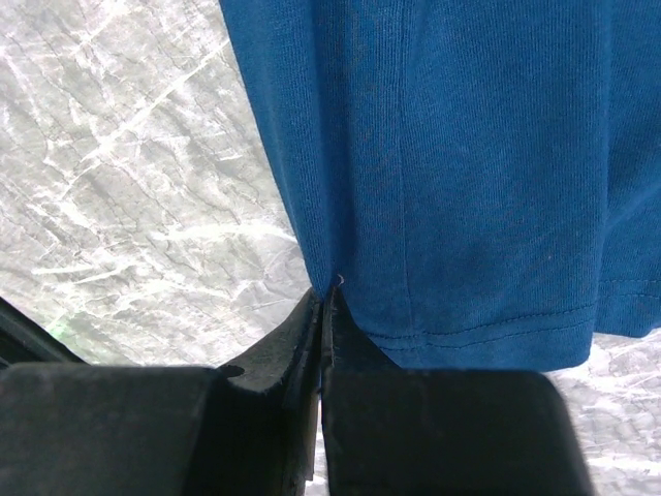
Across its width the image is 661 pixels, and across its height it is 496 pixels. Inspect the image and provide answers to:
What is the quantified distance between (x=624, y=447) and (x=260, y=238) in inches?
8.50

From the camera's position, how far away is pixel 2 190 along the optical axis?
13.7cm

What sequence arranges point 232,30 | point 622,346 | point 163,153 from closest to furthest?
point 232,30, point 163,153, point 622,346

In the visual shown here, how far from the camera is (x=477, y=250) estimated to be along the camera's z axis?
0.145 m

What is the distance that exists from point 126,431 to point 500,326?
0.154 m

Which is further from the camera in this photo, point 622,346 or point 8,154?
point 622,346

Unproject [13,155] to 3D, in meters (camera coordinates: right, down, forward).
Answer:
(-0.105, -0.029, 0.130)

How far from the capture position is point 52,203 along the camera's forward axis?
139 millimetres

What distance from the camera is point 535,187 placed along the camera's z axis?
131mm

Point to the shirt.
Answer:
(465, 165)

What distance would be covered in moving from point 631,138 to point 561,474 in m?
0.128

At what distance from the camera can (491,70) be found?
11.4 cm

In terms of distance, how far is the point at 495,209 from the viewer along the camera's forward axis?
0.446 ft

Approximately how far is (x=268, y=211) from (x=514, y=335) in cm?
10.9

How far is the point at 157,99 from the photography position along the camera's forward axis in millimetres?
119

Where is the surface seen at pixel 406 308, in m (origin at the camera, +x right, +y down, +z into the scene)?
(0.027, 0.025, 0.160)

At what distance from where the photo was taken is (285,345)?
0.090 metres
